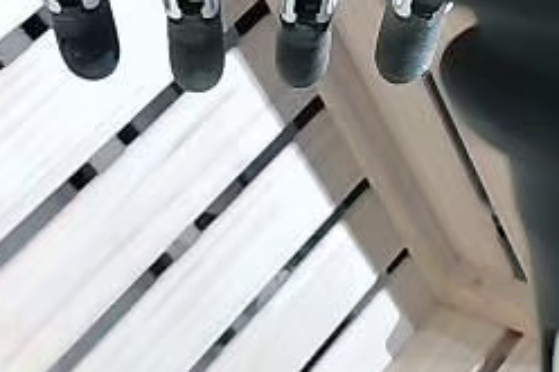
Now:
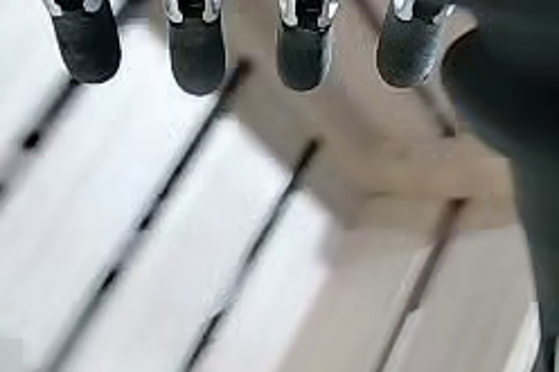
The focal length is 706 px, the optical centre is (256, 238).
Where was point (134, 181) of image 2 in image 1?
[263, 266]
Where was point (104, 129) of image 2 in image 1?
[252, 226]
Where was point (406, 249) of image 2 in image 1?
[466, 360]
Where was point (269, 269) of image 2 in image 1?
[346, 348]
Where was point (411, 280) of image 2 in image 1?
out of view
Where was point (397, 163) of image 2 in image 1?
[470, 283]
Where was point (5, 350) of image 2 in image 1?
out of view
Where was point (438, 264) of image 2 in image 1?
out of view
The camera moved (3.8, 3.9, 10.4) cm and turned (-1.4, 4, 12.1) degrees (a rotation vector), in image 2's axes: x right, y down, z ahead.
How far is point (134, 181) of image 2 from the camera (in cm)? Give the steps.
In image 1: (263, 266)
Lens distortion: small
With the camera's turn undone = (263, 266) rotated by (1.4, -4, -12.1) degrees = (218, 252)
Disparity in x = 218 - 134 = 84 px
Pixels from centre = 218 - 256 = -38 px
Depth = (focal length * move right - pixels from centre * move ahead) / disparity = (706 * 3.8 - (-38) * 10.4) / 84 = (2682.8 - (-395.2)) / 84 = 3078 / 84 = 36.6 cm
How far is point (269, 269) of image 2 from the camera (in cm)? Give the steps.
In image 1: (346, 348)
Lens distortion: small
With the camera's turn undone = (346, 348) rotated by (1.4, -4, -12.1) degrees = (315, 314)
Disparity in x = 315 - 269 = 46 px
Pixels from centre = 315 - 256 = 59 px
Depth = (focal length * move right - pixels from centre * move ahead) / disparity = (706 * 3.8 - 59 * 10.4) / 46 = (2682.8 - 613.6) / 46 = 2069.2 / 46 = 45.0 cm
